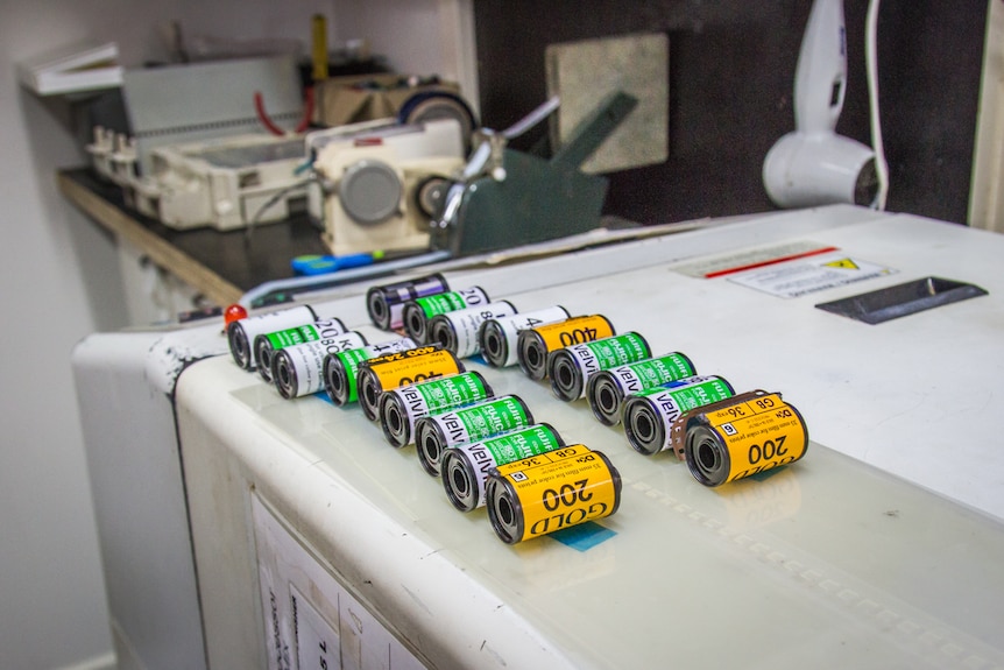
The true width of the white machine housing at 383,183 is 17.9 cm.
